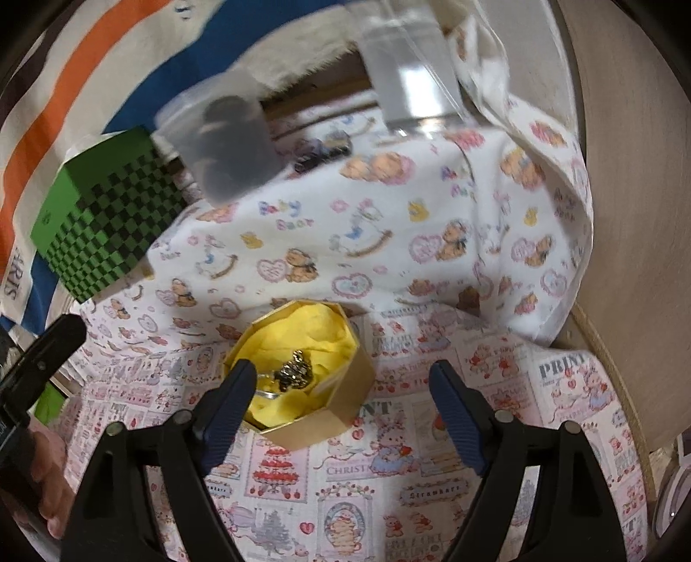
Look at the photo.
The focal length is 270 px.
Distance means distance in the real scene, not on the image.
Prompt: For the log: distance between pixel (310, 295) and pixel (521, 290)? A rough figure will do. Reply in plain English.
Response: distance from pixel (310, 295) to pixel (521, 290) is roughly 22cm

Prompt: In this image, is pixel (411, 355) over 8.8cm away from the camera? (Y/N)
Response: Y.

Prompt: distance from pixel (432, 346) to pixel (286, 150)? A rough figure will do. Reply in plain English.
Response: The straight-line distance between pixel (432, 346) and pixel (286, 150) is 24cm.

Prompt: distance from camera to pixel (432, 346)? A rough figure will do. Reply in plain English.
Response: The camera sees pixel (432, 346) at a depth of 21cm.

